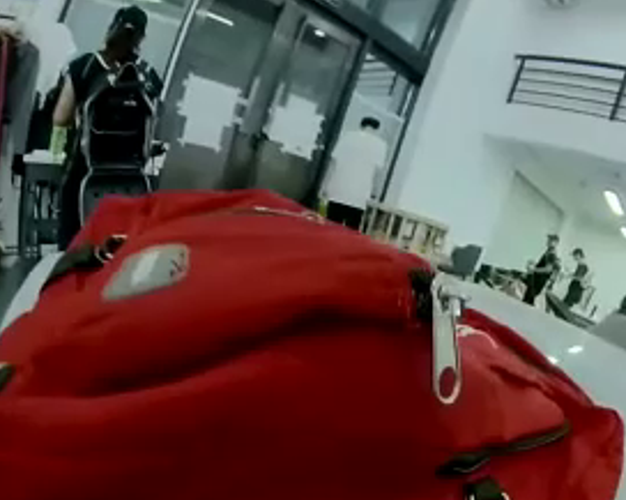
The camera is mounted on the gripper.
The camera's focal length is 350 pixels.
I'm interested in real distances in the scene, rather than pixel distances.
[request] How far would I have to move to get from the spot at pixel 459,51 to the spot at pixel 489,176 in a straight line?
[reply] Roughly 6.0 feet.
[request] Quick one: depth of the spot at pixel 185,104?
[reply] Roughly 9.8 feet.
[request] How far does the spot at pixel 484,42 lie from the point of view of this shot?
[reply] Roughly 12.8 feet.
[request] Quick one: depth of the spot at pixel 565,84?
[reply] Roughly 12.2 feet.
